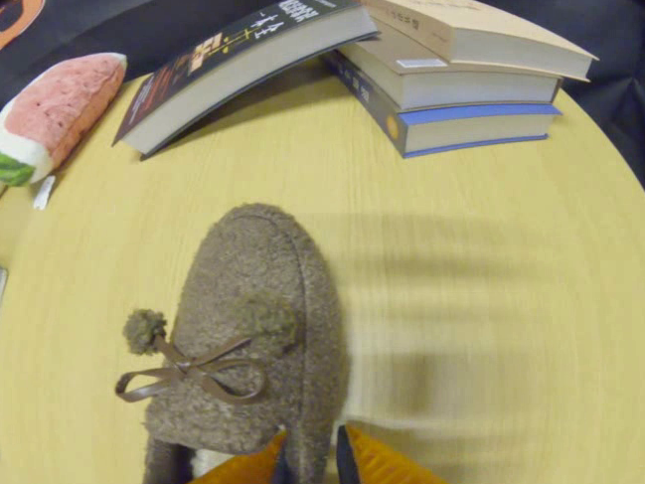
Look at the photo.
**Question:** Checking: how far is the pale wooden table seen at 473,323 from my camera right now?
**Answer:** 0.171 m

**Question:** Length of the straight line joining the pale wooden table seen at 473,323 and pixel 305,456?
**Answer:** 0.128 m

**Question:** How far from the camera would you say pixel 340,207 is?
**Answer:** 0.228 m

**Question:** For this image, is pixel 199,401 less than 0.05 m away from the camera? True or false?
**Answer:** False

